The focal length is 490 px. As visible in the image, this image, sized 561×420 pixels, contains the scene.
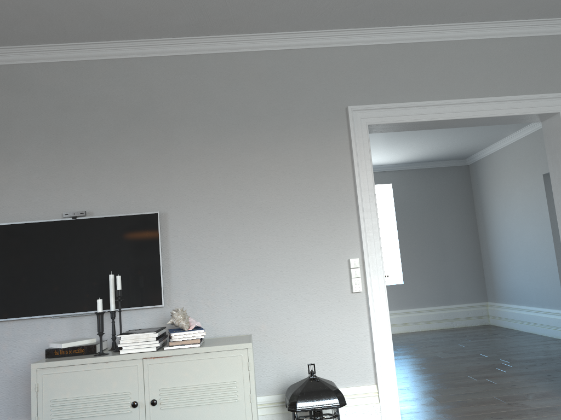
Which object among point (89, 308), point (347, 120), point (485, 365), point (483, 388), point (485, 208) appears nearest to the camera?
point (89, 308)

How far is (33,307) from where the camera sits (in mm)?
3015

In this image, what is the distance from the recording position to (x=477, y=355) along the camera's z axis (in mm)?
5507

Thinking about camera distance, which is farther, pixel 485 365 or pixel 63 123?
pixel 485 365

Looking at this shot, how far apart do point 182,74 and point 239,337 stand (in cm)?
179

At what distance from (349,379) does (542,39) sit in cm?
277

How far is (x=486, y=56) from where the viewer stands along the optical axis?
3.47 meters

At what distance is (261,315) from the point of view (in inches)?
123

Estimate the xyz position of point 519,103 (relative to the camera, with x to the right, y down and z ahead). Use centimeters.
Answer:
(168, -73, 341)

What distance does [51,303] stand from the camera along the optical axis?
9.93 ft

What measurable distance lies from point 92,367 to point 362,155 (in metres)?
2.08

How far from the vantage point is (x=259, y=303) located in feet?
10.3

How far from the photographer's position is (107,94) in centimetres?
327

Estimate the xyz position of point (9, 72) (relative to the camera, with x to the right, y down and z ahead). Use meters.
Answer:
(-1.81, -0.90, 3.25)

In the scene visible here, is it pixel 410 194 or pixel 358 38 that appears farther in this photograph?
pixel 410 194

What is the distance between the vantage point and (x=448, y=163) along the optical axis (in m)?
8.19

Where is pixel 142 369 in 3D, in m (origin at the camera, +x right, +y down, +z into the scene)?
(-0.72, 0.86, 2.55)

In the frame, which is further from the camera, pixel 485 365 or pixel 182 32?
pixel 485 365

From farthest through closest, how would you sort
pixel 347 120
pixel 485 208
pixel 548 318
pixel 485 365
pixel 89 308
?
1. pixel 485 208
2. pixel 548 318
3. pixel 485 365
4. pixel 347 120
5. pixel 89 308

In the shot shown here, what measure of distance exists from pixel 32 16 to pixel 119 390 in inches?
86.9

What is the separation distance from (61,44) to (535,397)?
14.0ft

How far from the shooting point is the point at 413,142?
6.71 meters

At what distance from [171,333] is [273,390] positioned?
2.81ft
